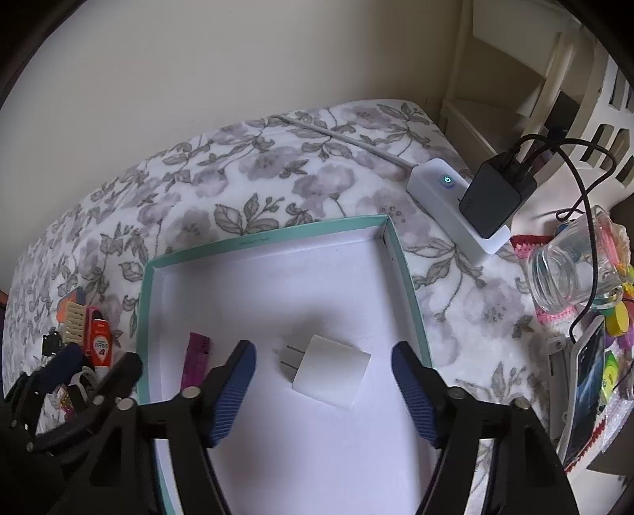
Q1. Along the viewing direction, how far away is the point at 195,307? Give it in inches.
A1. 8.0 inches

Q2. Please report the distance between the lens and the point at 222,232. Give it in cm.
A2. 23.4 centimeters

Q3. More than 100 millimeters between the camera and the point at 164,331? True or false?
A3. true

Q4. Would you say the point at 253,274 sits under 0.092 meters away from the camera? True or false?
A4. false

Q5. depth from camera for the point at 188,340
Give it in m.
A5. 0.192 meters

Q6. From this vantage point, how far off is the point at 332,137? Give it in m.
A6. 0.281 meters

